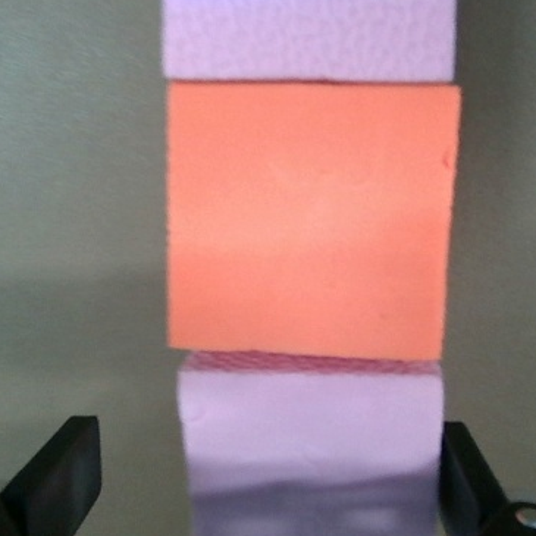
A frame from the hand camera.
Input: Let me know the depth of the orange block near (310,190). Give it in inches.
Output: 4.7
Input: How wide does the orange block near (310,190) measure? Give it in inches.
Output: 2.3
